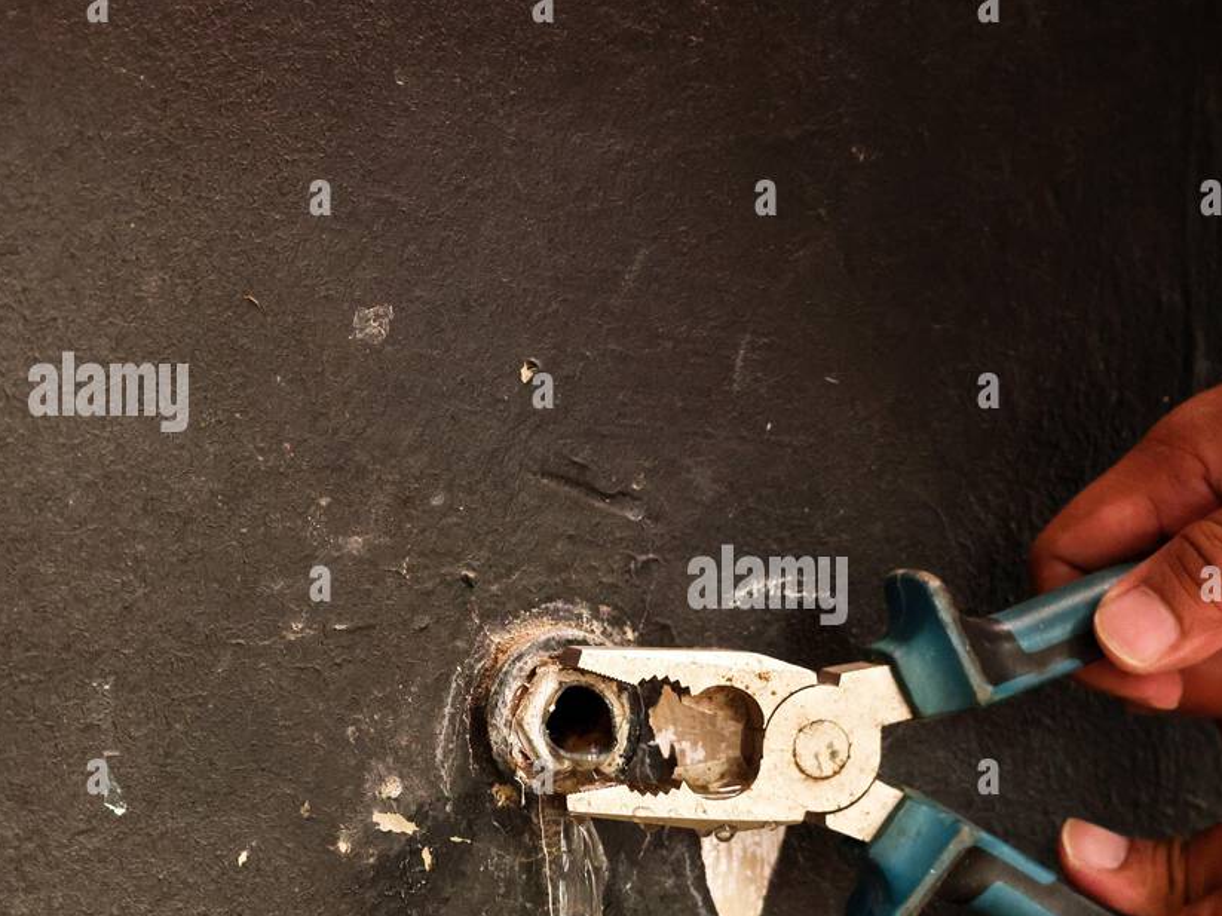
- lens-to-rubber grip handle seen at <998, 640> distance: 463 mm
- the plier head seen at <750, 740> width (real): 36 mm
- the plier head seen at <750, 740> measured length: 67 mm
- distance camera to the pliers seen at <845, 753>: 460 mm
